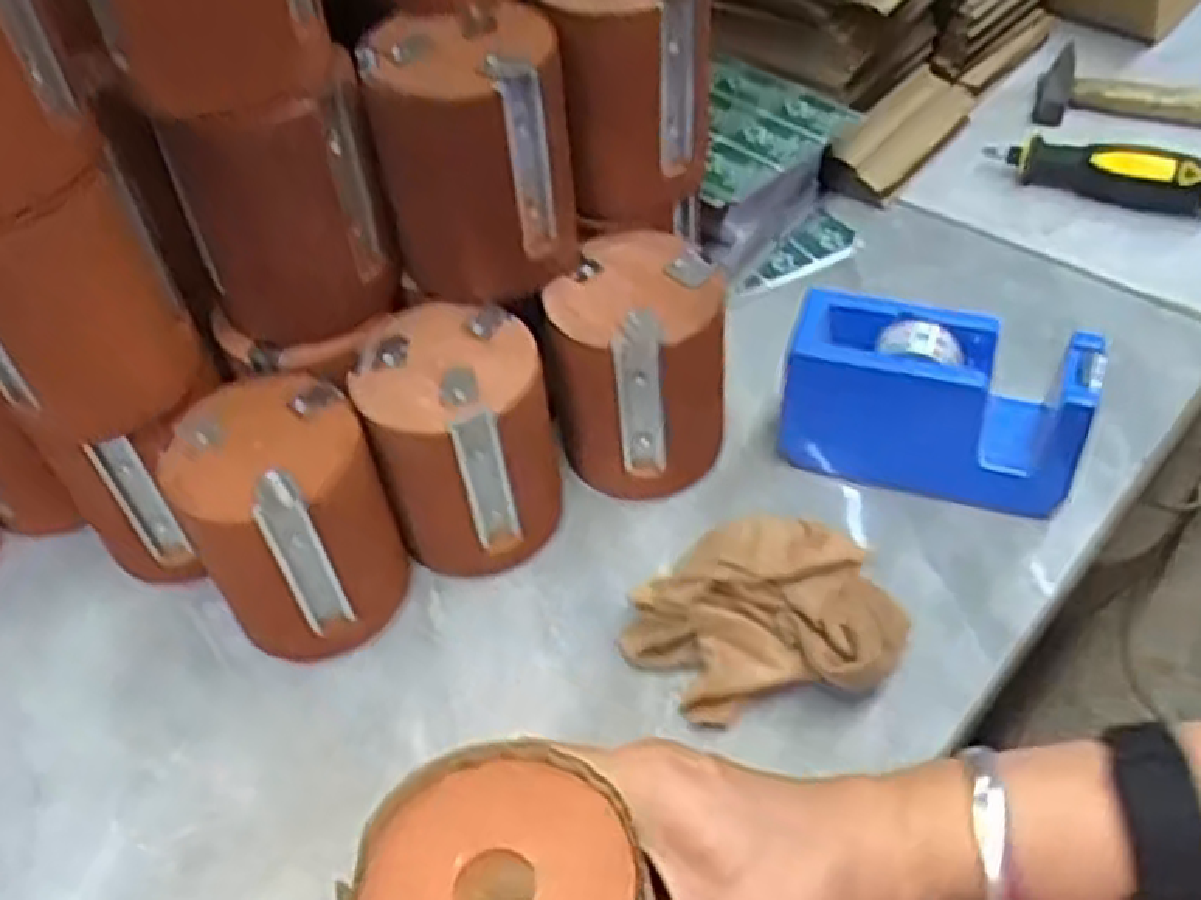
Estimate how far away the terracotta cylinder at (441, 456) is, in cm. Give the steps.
Edges: (450, 301), (450, 575)
Actual span ≈ 12.2 cm
Span in the image = 575 − 301 = 274 px
Focal length ≈ 1110 px
Depth = focal length × actual span / span in the image = 1110 × 12.2 / 274 = 49.4 cm
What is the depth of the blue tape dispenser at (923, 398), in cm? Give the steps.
Edges: (784, 374), (1091, 429)
Actual span ≈ 14.1 cm
Span in the image = √((1091 − 784)² + (429 − 374)²) = 312 px
Depth = focal length × actual span / span in the image = 1110 × 14.1 / 312 = 50.2 cm
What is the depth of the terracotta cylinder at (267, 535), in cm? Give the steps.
Edges: (225, 385), (356, 647)
Actual span ≈ 12.4 cm
Span in the image = √((356 − 225)² + (647 − 385)²) = 293 px
Depth = focal length × actual span / span in the image = 1110 × 12.4 / 293 = 47.0 cm
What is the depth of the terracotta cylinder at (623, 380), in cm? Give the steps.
Edges: (633, 231), (633, 499)
Actual span ≈ 12.4 cm
Span in the image = 499 − 231 = 268 px
Depth = focal length × actual span / span in the image = 1110 × 12.4 / 268 = 51.4 cm
